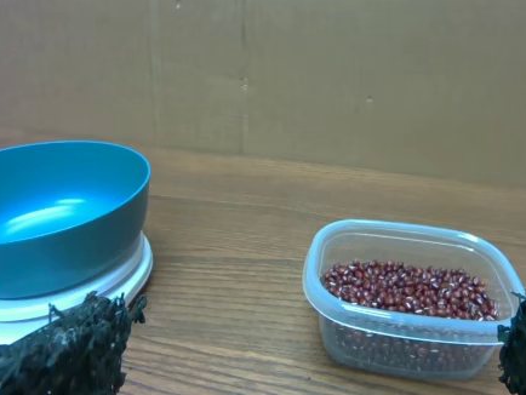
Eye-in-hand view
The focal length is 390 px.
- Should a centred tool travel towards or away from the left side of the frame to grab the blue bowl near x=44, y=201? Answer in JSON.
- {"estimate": "towards"}
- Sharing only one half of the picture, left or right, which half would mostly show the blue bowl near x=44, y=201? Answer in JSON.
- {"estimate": "left"}
